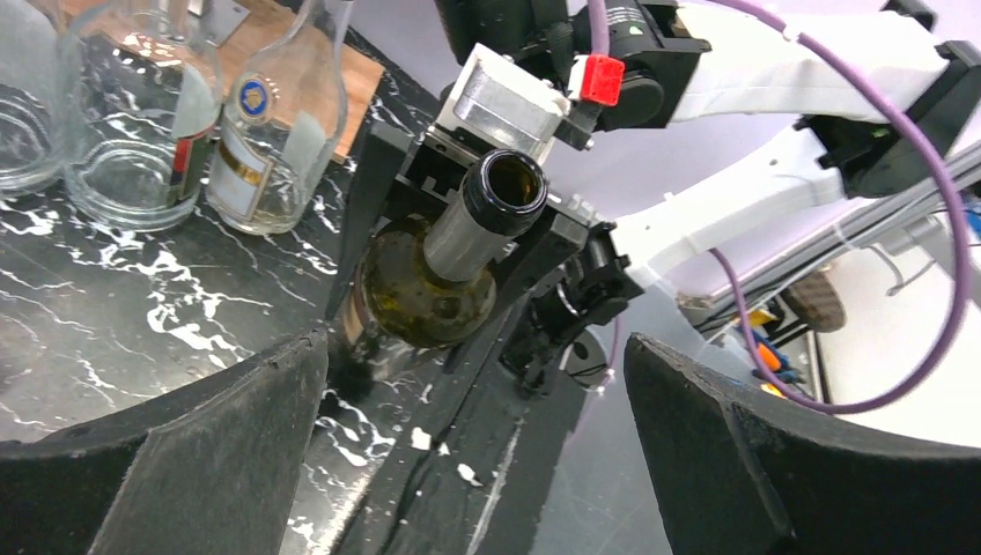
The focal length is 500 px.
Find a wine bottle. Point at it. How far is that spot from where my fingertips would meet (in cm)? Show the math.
Where the fingertips would meet: pixel (473, 342), depth ≈ 14.9 cm
Wine bottle: pixel (420, 300), depth ≈ 24.2 cm
Ahead = object depth - fingertip depth = 24.2 - 14.9 = 9.3 cm
Right of the fingertips ≈ -2.7 cm
Down from the fingertips ≈ -0.9 cm
Total distance = √(ahead² + right² + down²) = √(9.3² + (-2.7)² + (-0.9)²) = 9.7 cm
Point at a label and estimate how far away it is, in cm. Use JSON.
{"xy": [240, 168], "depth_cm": 40.1}
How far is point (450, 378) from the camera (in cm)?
50.2
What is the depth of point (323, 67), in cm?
36.7
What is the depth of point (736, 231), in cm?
46.4
